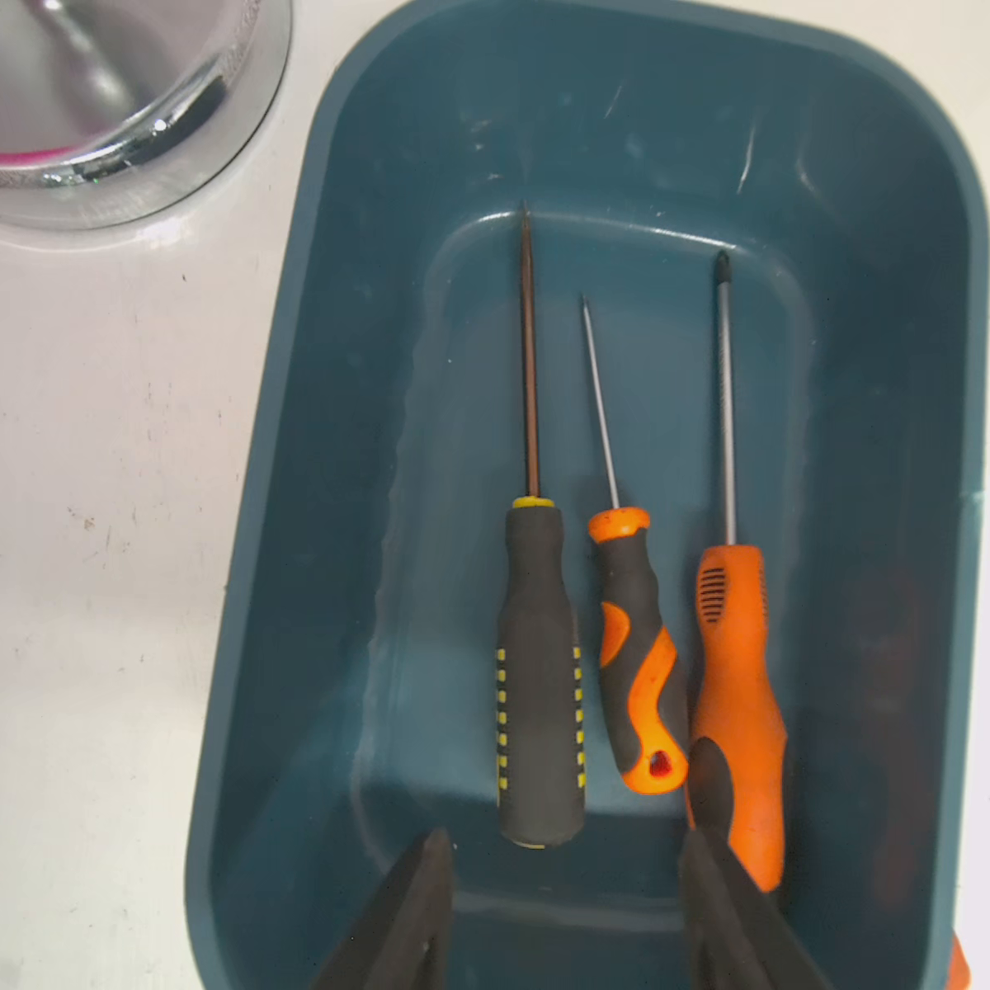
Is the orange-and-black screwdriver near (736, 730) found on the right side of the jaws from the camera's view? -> Yes
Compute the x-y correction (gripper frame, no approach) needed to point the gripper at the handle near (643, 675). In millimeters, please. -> right: 32; down: 21
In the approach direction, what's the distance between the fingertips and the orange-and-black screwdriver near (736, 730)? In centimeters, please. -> 5.6
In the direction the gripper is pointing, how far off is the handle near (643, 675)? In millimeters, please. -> 62
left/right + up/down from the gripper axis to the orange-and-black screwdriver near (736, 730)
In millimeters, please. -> right: 59; down: 34
